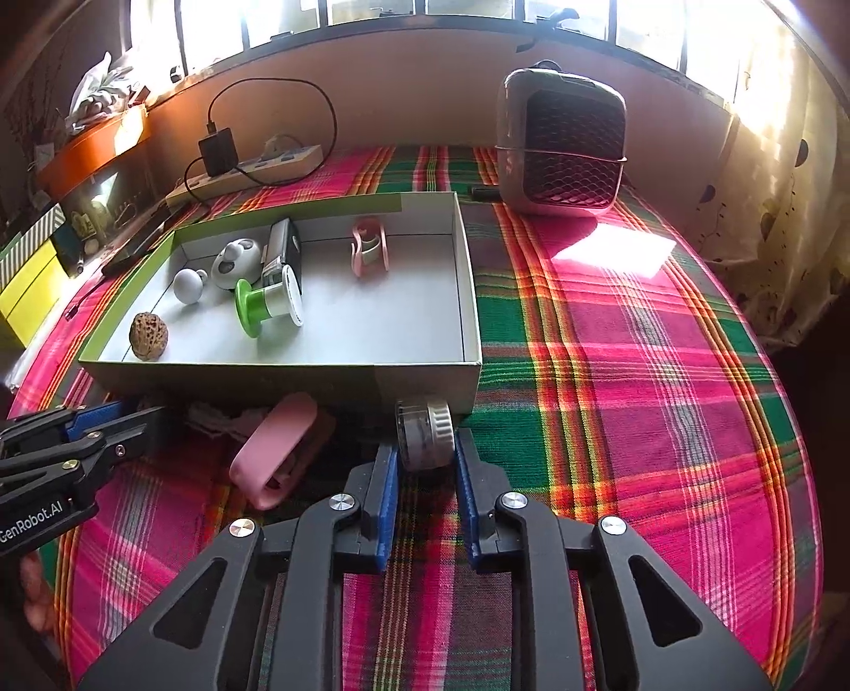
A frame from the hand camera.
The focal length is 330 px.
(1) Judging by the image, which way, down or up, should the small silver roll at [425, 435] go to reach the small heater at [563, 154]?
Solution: Up
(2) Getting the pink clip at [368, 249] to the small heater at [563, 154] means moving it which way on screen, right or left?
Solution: Right
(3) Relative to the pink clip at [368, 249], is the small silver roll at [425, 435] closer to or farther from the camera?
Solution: Closer
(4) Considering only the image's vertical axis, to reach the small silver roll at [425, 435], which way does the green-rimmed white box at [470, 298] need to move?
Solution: Down
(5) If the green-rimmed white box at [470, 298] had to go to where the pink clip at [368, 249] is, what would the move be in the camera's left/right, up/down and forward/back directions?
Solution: 55 millimeters left, 44 millimeters up, 62 millimeters forward
